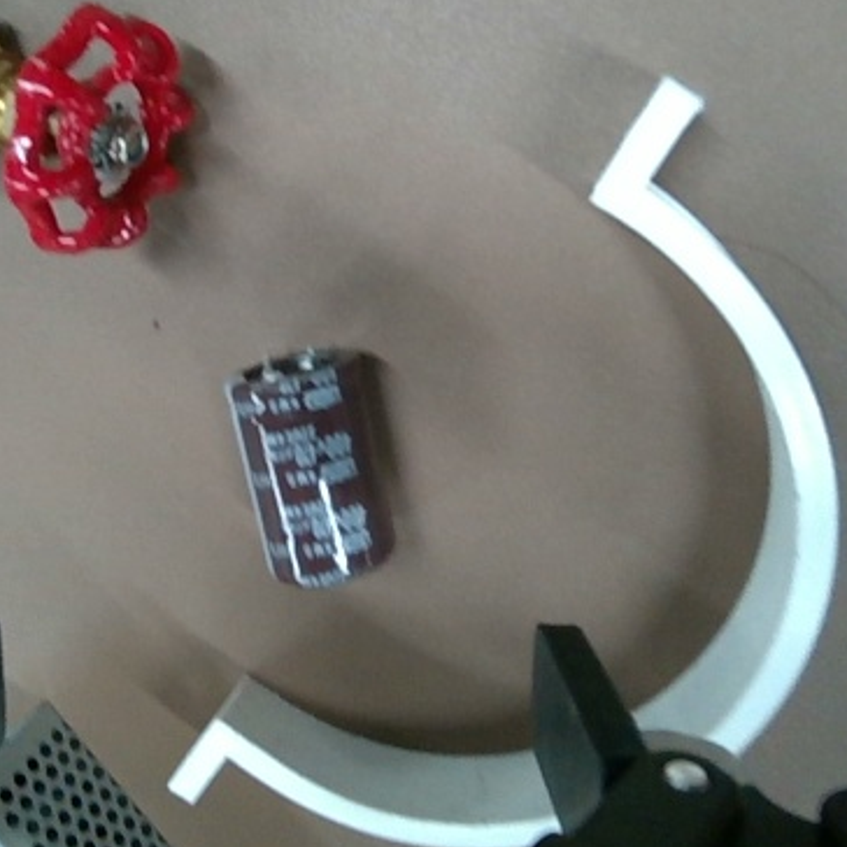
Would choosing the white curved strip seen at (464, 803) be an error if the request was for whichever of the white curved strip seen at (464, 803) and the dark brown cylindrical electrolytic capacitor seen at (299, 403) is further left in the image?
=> yes
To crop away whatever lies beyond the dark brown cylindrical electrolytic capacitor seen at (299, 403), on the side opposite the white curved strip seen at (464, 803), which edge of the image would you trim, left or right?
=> left
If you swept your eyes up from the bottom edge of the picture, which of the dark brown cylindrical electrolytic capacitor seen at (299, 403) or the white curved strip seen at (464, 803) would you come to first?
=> the white curved strip
